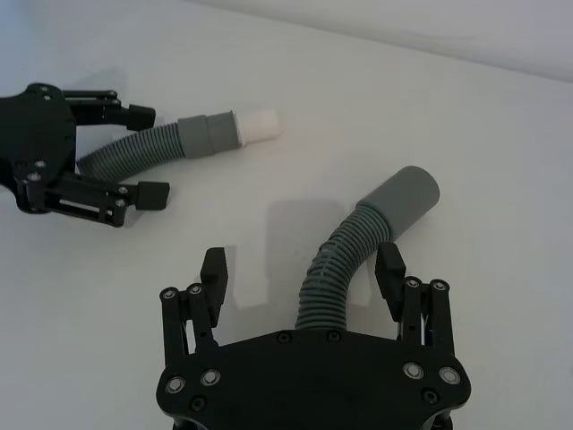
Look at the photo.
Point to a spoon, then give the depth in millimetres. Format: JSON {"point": null, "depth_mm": null}
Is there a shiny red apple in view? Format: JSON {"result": false}
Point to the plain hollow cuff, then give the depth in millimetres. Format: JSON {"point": [407, 200], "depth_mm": 168}
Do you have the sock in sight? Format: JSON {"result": false}
